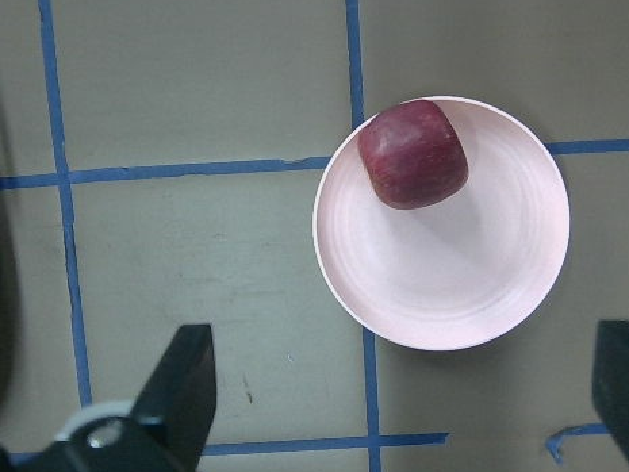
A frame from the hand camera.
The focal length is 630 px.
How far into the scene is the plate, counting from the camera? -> 51.2cm
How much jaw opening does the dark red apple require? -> 6.5cm
